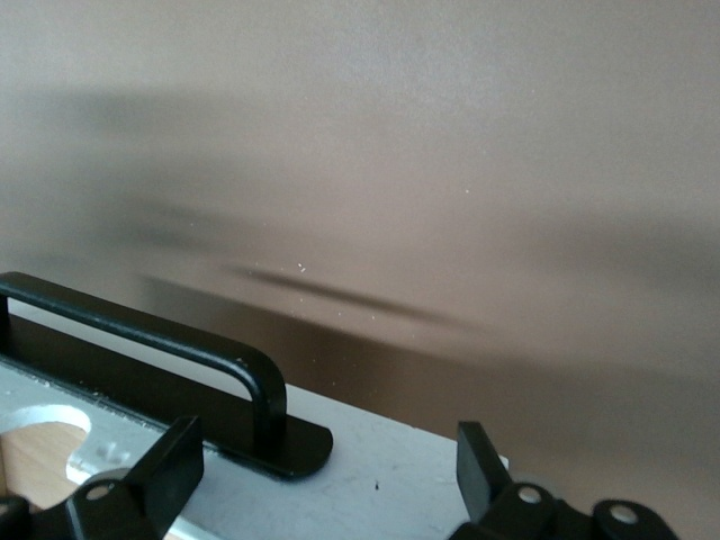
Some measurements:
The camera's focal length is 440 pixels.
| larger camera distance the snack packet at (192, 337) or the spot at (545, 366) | Not in view |
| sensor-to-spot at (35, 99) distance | 35.9 centimeters |
